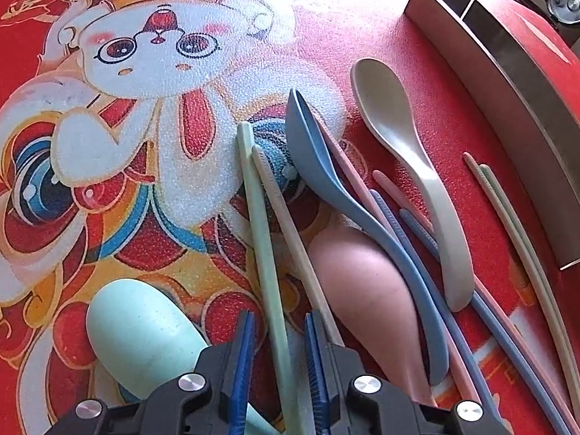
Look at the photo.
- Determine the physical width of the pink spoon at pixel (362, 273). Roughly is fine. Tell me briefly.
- 3 cm or so.
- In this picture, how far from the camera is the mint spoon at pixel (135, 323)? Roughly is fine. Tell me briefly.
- Estimated at 11 cm.
